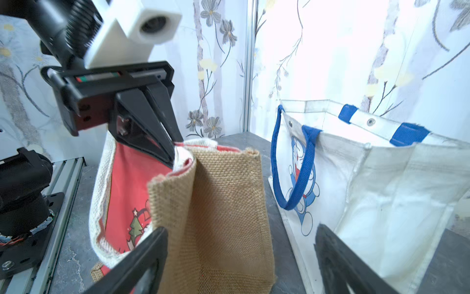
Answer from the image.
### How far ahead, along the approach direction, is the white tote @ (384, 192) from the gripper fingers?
Around 8.9 centimetres to go.

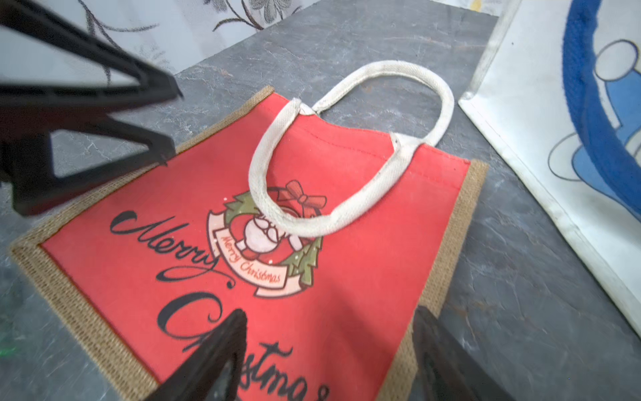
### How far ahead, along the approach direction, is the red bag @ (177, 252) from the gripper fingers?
Around 9.0 centimetres to go.

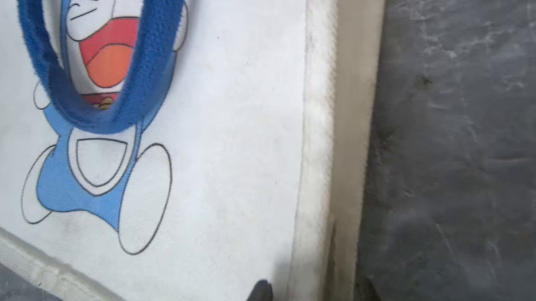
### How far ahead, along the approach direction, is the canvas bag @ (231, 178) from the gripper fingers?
Around 3.0 centimetres to go.

